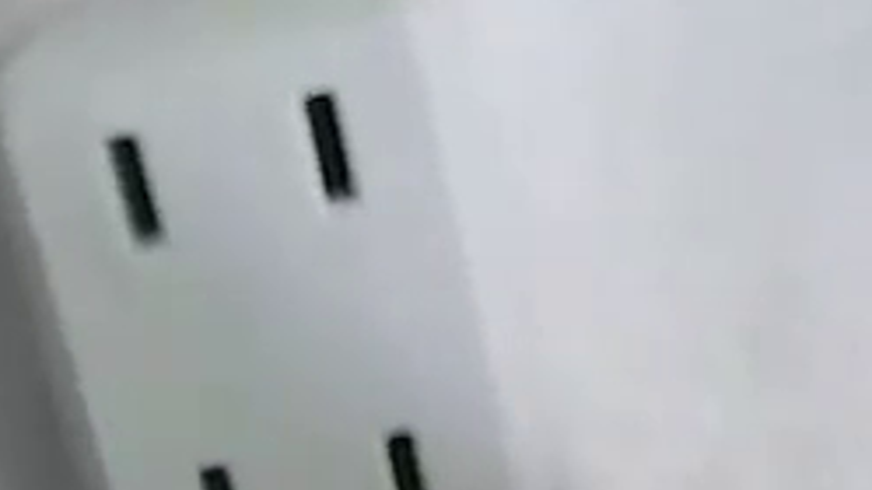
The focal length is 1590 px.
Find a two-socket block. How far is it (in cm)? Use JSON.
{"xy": [246, 355], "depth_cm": 9.9}
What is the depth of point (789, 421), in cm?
11.2
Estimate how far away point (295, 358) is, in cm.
9.9
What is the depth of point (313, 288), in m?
0.097
